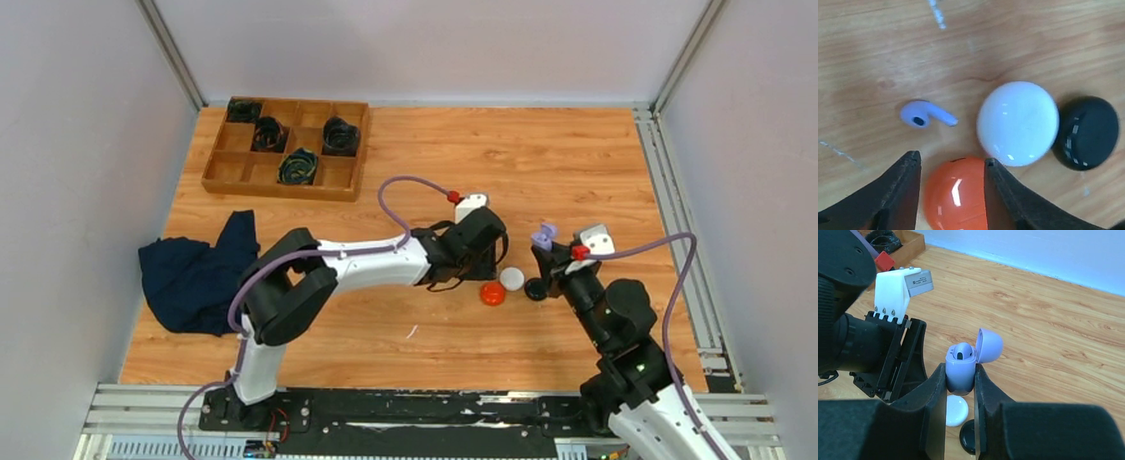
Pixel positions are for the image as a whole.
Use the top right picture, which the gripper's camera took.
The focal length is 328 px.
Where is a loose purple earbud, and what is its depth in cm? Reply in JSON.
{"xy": [927, 115], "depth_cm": 17.2}
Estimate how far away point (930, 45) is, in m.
0.172
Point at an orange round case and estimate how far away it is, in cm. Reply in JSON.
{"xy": [958, 207], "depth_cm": 17.7}
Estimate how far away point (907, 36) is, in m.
0.167
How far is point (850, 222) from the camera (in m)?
0.073
